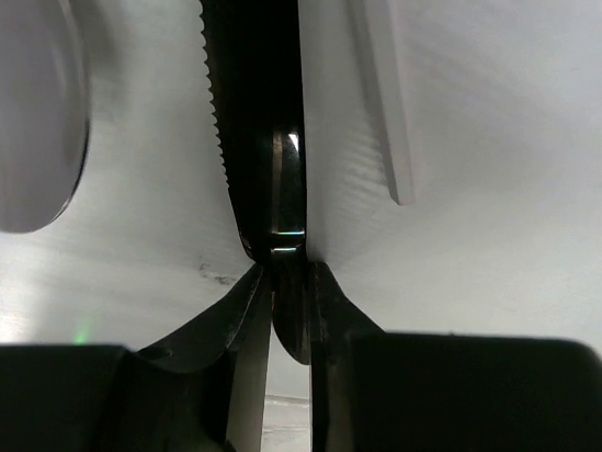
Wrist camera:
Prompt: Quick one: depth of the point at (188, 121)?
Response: about 9.5 cm

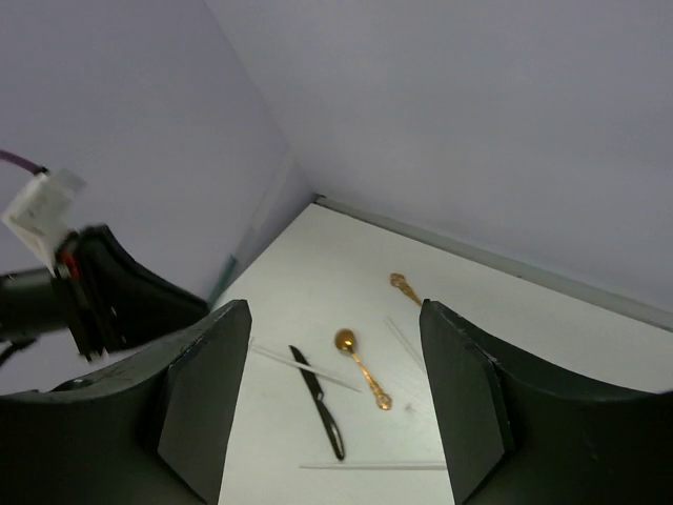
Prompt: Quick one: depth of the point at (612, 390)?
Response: about 6.4 cm

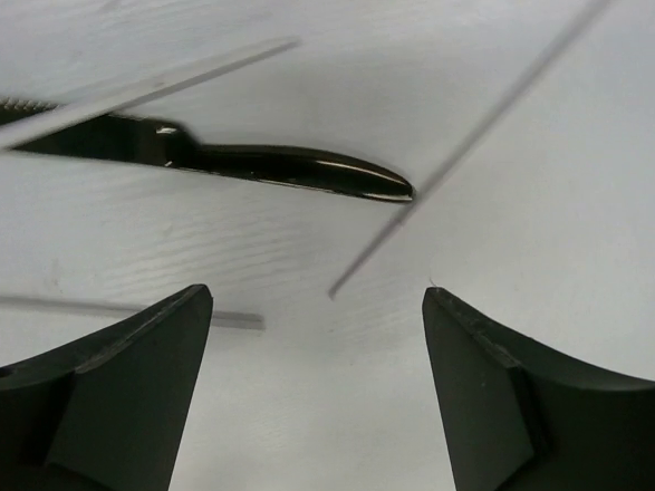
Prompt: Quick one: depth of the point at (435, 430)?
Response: about 27.8 cm

